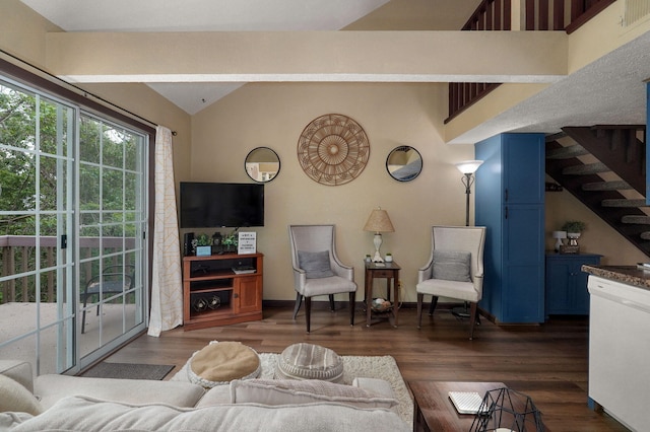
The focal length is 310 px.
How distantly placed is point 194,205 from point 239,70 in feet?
6.24

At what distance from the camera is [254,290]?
3609 mm

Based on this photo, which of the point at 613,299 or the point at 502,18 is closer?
the point at 613,299

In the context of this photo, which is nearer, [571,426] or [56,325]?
[571,426]

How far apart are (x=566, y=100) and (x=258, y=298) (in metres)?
3.44

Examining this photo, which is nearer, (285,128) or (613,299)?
(613,299)

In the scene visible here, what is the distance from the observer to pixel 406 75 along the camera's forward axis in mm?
2123

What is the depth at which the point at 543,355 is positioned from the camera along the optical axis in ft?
9.20

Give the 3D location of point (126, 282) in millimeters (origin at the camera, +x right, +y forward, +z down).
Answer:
(-1932, 3055, 647)

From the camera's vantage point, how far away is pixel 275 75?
7.00ft

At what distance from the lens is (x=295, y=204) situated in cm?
409

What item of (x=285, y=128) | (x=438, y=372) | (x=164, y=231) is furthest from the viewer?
(x=285, y=128)

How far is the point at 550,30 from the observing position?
207 cm

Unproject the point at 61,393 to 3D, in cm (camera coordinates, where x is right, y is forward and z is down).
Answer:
(-102, 121, 69)

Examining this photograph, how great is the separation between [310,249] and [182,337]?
1658 millimetres

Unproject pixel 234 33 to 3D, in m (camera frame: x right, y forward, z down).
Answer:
(-0.61, 2.11, -1.23)

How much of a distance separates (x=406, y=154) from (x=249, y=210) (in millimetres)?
2126

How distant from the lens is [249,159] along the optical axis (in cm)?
409

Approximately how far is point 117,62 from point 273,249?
2593 millimetres

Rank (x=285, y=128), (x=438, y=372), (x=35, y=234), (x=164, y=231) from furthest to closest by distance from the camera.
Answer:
(x=285, y=128) > (x=164, y=231) > (x=438, y=372) > (x=35, y=234)

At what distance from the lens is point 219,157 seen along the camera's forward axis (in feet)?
13.5

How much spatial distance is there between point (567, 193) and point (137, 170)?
5065mm

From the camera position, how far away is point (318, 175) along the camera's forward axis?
4074 millimetres
